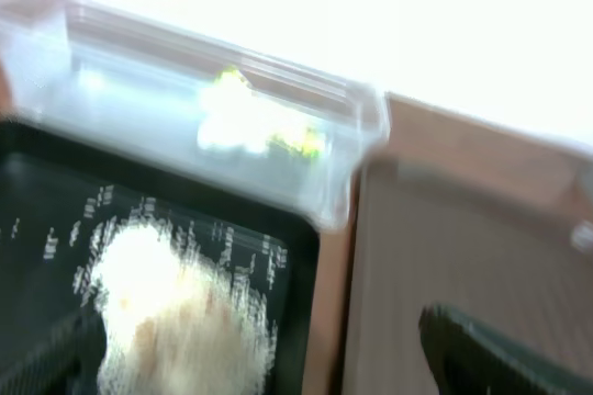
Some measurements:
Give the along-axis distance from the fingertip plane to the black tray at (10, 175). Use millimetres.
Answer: Something like 188 millimetres.
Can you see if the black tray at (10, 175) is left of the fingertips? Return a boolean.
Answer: True
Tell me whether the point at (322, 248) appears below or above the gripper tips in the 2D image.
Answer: In the 2D image, the point at (322, 248) is above the gripper tips.
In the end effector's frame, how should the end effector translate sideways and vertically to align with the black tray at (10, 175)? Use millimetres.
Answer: You'd move 198 millimetres to the left and 34 millimetres down.
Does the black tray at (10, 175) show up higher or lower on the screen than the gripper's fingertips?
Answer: The black tray at (10, 175) is higher in the photo.
